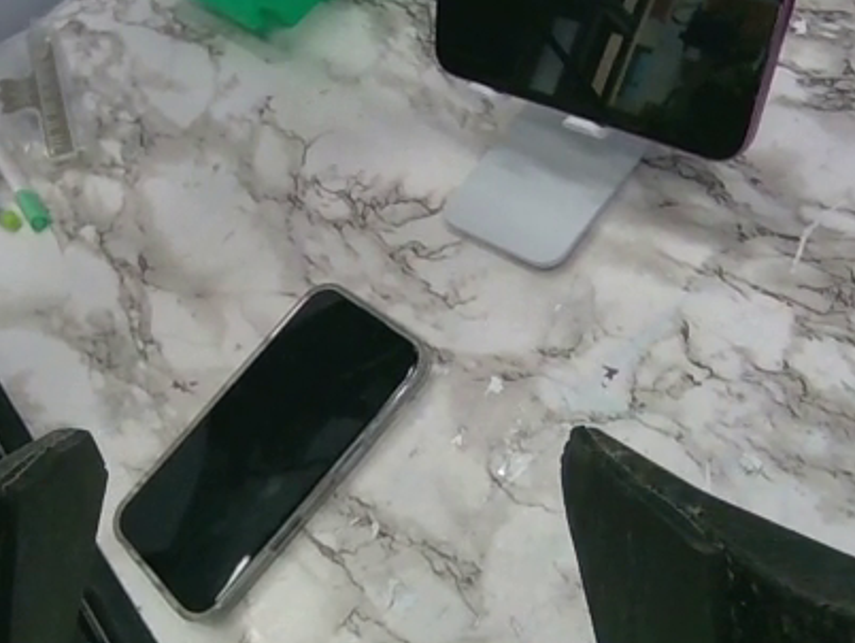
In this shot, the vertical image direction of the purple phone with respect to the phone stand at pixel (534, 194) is up.
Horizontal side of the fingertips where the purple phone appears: right
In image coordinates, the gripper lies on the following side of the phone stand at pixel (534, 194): left.
